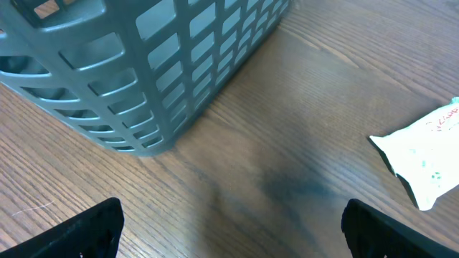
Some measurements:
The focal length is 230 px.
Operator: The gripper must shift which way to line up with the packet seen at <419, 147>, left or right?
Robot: Looks like right.
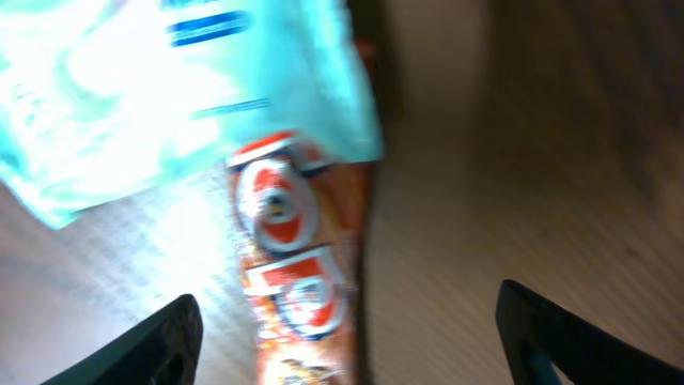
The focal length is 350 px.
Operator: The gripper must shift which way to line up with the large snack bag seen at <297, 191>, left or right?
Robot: Looks like left.
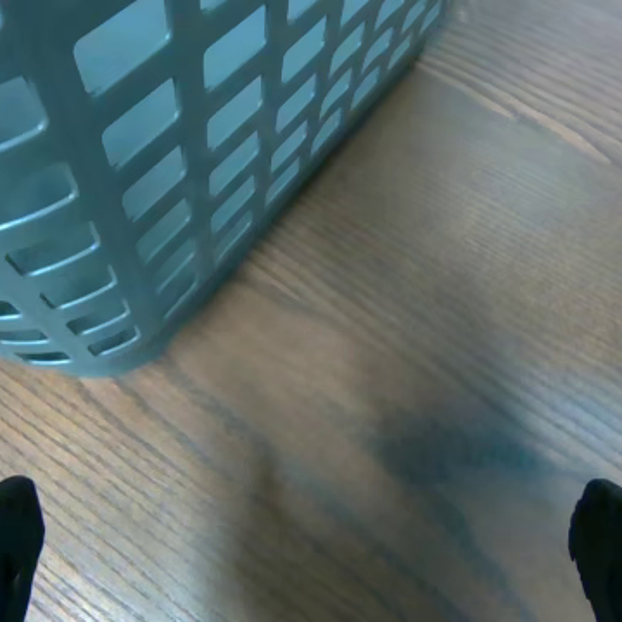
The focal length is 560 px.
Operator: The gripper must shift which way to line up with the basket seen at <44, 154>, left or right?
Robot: Looks like left.
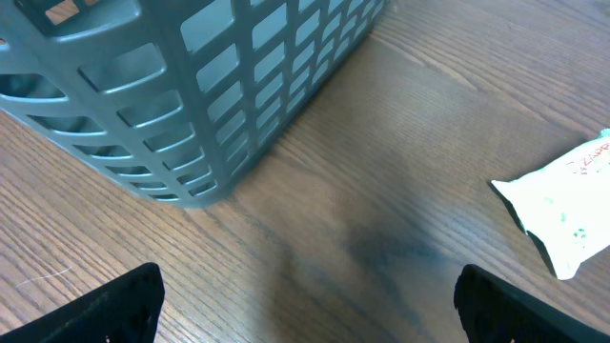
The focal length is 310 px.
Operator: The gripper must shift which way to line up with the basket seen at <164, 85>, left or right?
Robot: Looks like left.
